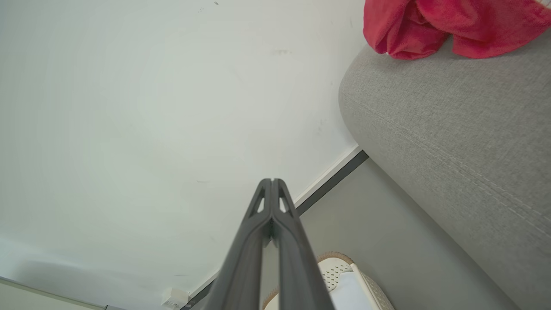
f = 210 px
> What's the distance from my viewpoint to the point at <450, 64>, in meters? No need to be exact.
About 0.21 metres from the camera.
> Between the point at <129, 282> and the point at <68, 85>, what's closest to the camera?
The closer one is the point at <68, 85>.
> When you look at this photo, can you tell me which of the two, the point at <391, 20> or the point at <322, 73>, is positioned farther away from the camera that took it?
the point at <322, 73>
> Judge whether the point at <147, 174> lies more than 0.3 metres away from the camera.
Yes
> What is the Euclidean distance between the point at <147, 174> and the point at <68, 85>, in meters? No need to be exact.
It's about 0.28 metres.
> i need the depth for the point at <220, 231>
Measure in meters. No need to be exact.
Estimated at 0.80 metres.
